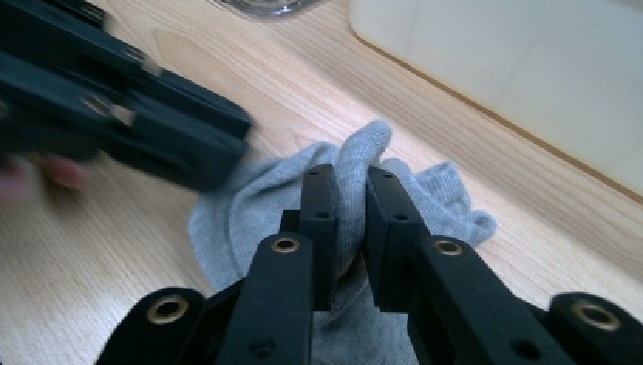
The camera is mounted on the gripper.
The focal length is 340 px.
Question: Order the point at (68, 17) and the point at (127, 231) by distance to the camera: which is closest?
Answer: The point at (68, 17) is closest.

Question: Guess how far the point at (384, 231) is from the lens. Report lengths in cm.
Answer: It's 7.6 cm away.

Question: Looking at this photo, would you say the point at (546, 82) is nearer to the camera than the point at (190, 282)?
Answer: no

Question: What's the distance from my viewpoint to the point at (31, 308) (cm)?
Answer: Looks like 12.0 cm.

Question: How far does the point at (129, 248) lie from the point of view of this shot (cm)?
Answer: Looks like 13.4 cm.

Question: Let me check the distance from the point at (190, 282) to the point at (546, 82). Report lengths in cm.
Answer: It comes to 16.9 cm.

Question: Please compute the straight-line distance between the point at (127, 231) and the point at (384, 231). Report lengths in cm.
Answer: roughly 11.3 cm

